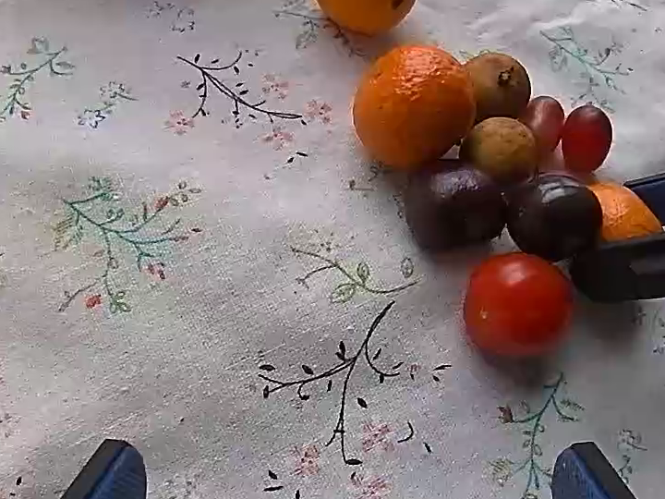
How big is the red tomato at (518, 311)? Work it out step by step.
Physical span: about 2.9 cm
Edges: (518, 252), (518, 356)
Span in pixels = 356 - 252 = 104 px
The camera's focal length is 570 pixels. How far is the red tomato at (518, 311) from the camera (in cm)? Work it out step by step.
Depth = focal length * physical span / span in pixels = 570 * 2.9 / 104 = 15.9 cm
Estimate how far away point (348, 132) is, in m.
0.189
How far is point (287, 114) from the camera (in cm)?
18.7
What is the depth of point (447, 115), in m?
0.160
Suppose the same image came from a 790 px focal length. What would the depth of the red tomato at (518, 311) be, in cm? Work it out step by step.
Depth = focal length * physical span / span in pixels = 790 * 2.9 / 104 = 22.0 cm
